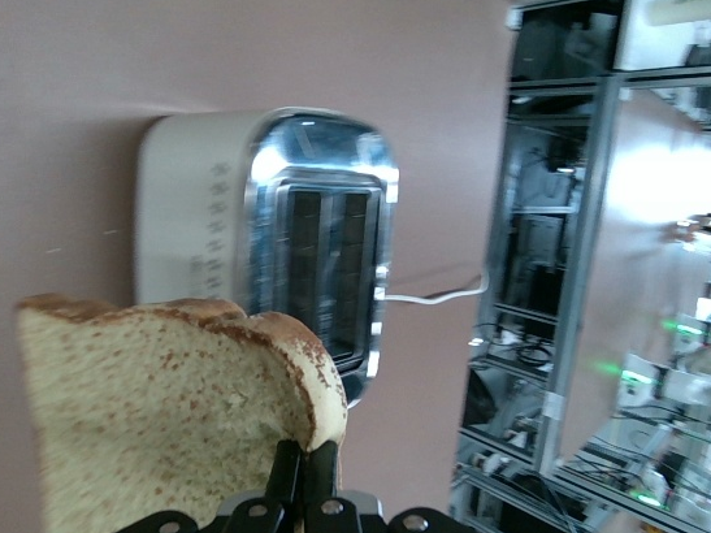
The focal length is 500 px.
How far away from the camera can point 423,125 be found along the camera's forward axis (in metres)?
0.740

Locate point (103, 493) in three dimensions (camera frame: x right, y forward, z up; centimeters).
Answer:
(-9.6, 18.3, -8.6)

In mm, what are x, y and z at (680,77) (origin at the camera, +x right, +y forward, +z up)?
(841, 1337, 490)

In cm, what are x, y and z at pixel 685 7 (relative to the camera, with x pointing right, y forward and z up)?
(88.2, 139.0, 69.4)

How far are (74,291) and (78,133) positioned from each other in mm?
131

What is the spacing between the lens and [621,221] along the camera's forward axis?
5.269 feet

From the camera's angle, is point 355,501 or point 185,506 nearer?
point 355,501

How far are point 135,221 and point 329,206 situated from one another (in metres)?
0.185

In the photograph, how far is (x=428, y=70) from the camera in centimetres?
72.6

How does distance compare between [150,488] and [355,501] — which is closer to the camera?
[355,501]

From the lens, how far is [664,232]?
2072 millimetres

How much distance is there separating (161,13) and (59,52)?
97 millimetres

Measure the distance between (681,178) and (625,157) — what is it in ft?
2.611

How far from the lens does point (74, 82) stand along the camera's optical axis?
391 mm

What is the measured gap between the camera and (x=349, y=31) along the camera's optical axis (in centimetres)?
60.2

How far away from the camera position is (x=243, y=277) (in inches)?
12.96

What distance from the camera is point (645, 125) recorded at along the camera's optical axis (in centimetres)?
159.9

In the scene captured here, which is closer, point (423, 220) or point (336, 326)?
point (336, 326)

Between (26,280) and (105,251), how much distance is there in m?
0.065

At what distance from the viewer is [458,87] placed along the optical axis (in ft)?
2.582

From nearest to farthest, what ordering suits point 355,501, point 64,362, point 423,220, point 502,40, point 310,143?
point 355,501, point 64,362, point 310,143, point 423,220, point 502,40

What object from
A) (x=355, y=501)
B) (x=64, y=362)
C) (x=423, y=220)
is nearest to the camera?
(x=355, y=501)

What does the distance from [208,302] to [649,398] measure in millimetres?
2220
